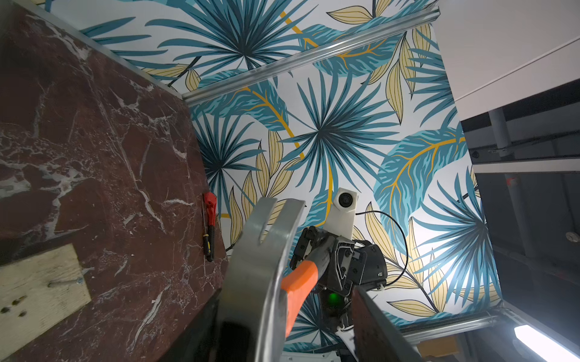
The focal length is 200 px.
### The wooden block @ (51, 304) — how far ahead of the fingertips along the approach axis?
3.4 inches.

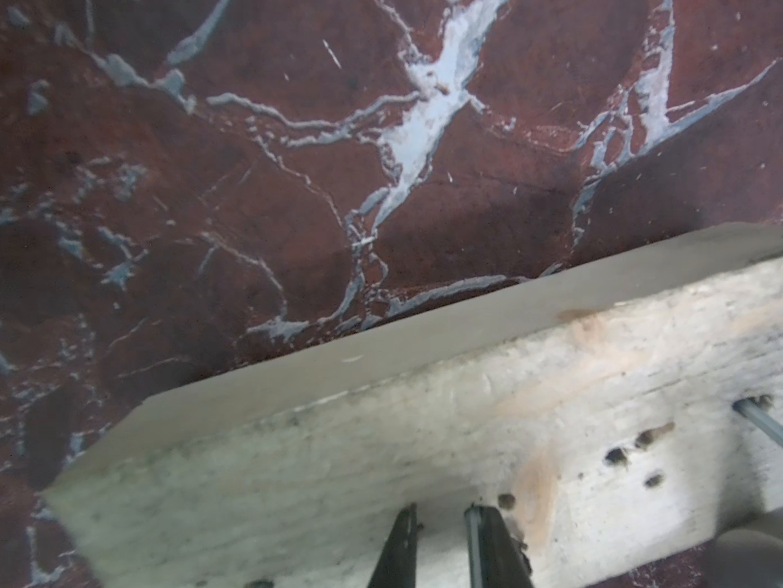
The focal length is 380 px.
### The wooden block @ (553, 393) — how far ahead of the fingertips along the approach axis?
0.5 inches.

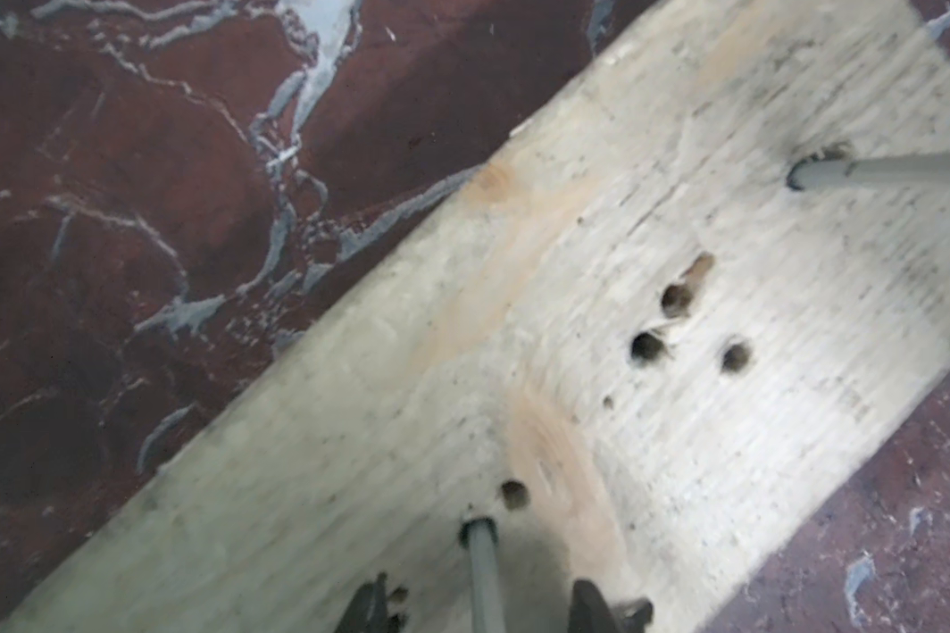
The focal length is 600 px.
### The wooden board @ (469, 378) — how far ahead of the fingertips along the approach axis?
0.7 inches.

